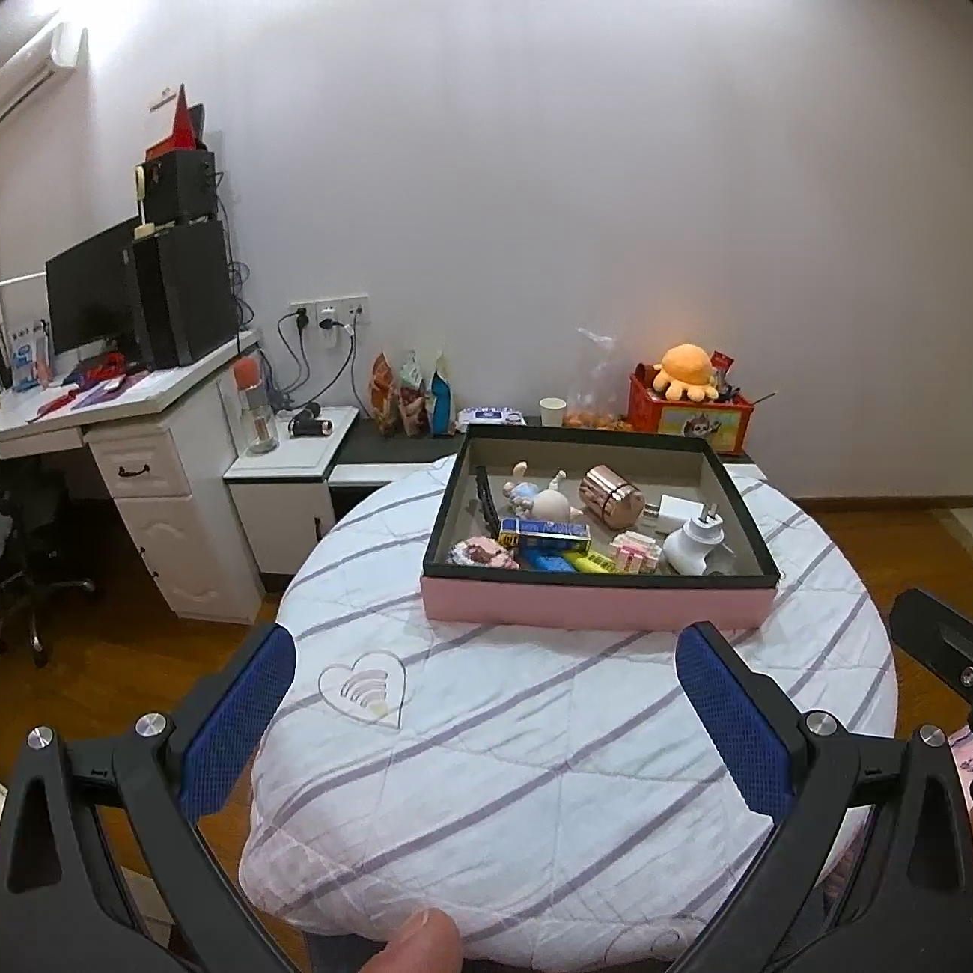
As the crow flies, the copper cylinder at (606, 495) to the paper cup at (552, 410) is 35 in.
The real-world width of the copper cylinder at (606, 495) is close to 2 in.
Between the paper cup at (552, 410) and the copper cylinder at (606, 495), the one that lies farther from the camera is the paper cup.
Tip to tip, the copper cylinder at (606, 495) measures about 3 in.
